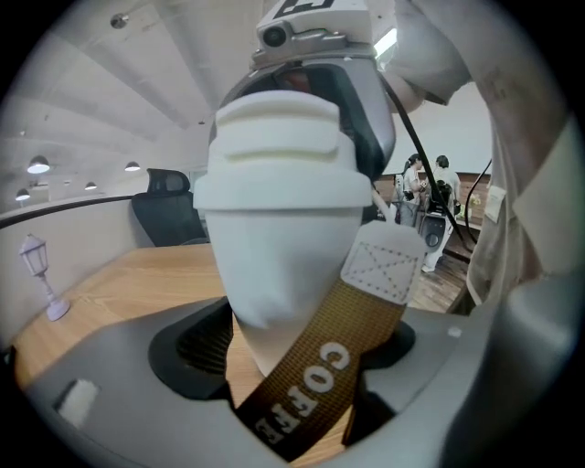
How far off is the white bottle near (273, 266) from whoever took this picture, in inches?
2.3
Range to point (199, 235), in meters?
0.906
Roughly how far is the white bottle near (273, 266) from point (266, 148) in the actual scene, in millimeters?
50
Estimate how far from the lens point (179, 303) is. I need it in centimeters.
20.0
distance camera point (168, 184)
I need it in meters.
0.683
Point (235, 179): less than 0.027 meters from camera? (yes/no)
No.
